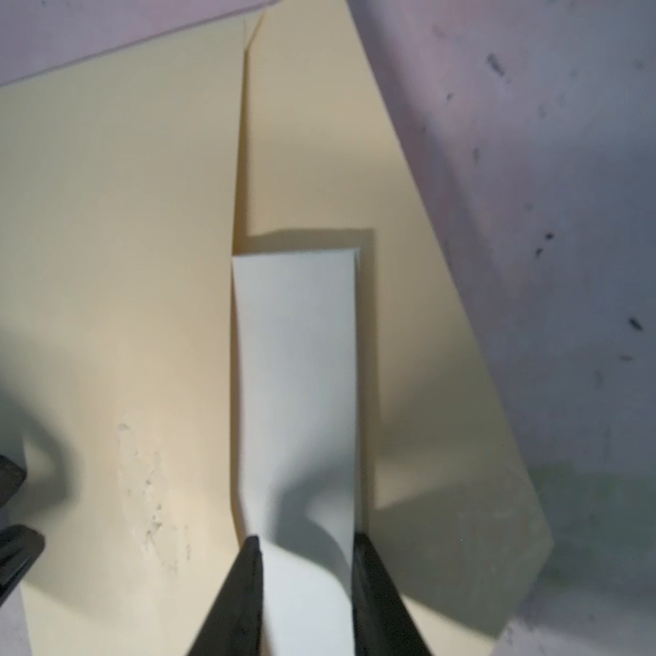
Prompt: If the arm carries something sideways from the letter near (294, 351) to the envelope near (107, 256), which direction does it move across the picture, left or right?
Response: left

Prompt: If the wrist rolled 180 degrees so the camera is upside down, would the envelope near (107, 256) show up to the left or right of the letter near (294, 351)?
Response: right

